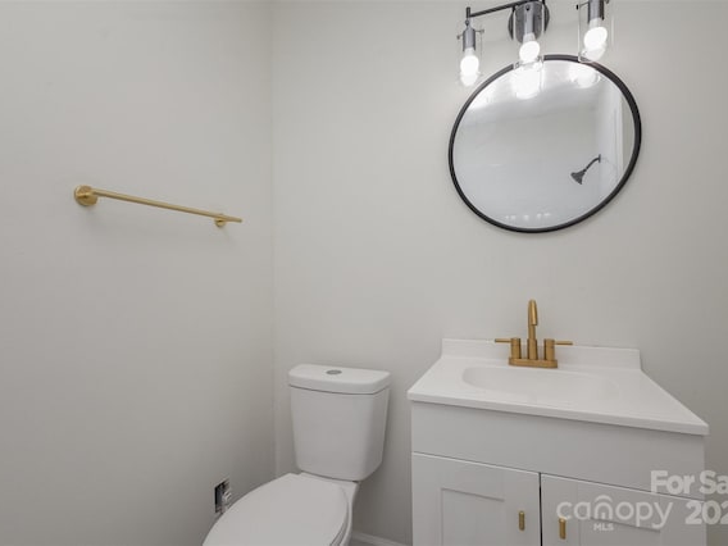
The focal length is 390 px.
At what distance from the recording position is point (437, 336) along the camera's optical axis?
1.43m

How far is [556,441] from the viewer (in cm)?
87

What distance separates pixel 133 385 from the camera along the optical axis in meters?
1.13

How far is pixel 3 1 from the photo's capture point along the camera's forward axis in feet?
2.81

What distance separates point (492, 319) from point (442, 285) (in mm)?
214

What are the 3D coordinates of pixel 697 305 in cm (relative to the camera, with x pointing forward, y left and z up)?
(113, -99, -10)

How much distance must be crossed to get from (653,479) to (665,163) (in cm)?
90

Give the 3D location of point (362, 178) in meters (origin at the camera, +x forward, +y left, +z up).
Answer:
(1.56, 0.01, 0.38)

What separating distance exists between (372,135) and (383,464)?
1297 millimetres

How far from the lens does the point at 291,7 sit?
66.3 inches

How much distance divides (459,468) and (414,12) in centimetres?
155

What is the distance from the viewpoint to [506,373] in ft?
4.04

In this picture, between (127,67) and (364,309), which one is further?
(364,309)

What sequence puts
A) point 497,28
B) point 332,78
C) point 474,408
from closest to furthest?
point 474,408 < point 497,28 < point 332,78

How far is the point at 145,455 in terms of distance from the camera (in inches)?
45.8

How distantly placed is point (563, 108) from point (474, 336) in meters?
0.82

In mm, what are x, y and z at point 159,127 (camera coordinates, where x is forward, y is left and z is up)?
(1207, 627, 447)

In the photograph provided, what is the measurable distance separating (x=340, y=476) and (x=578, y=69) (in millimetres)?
1586

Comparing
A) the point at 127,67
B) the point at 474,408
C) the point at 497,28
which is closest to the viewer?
the point at 474,408

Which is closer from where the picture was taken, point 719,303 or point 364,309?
point 719,303

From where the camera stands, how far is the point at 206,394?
1.37 meters

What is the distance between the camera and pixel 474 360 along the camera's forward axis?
1.33 metres
